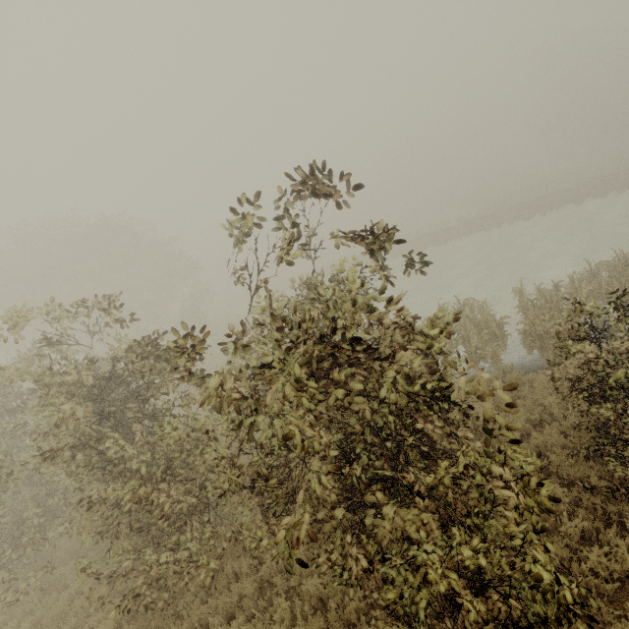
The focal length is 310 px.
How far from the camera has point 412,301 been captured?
2322 centimetres

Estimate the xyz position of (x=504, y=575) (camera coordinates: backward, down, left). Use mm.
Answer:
(-2908, 2413, -1759)

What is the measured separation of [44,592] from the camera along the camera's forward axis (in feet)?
28.5

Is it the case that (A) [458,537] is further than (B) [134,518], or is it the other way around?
(B) [134,518]

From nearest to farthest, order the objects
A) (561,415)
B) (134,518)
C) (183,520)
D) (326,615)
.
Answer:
(326,615) → (183,520) → (134,518) → (561,415)

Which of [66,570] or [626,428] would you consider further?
[66,570]

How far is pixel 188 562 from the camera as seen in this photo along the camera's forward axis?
21.2 ft

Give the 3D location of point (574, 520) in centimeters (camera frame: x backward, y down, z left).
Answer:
(-560, 367, -463)

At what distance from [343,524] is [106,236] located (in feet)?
97.9

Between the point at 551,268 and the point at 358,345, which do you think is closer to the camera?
the point at 358,345

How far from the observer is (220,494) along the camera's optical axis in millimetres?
4953

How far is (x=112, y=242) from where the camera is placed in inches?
1028

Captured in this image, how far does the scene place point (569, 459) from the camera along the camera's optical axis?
603cm

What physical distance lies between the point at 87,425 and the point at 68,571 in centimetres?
694

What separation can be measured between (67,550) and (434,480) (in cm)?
1257

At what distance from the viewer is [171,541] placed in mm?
6418

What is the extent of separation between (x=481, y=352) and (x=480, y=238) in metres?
26.1

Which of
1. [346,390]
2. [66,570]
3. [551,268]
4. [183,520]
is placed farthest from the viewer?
[551,268]

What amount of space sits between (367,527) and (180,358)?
13.0 ft

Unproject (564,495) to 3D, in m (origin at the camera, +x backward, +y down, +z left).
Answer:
(-6.12, 3.53, -4.87)

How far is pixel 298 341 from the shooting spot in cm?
304
